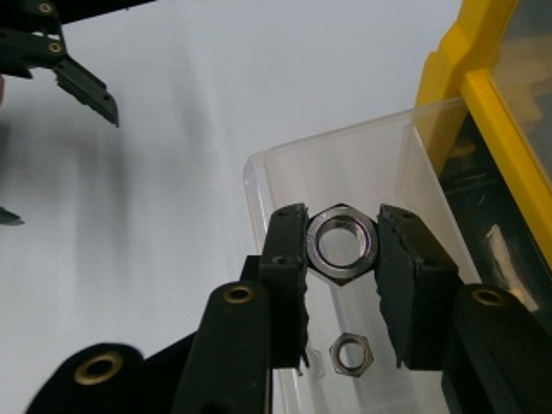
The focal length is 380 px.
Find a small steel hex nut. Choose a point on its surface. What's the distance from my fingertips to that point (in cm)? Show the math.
Where the fingertips would meet: pixel (334, 228), depth ~ 11.2 cm
Small steel hex nut: pixel (349, 338), depth ~ 19.3 cm
Ahead = object depth - fingertip depth = 19.3 - 11.2 = 8.1 cm
Right of the fingertips ~ 1.4 cm
Down from the fingertips ~ 6.2 cm
Distance = sqrt(ahead**2 + right**2 + down**2) = sqrt(8.1**2 + 1.4**2 + 6.2**2) = 10.3 cm
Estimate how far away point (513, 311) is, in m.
0.063
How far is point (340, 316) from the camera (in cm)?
23.7
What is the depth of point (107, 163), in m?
0.305
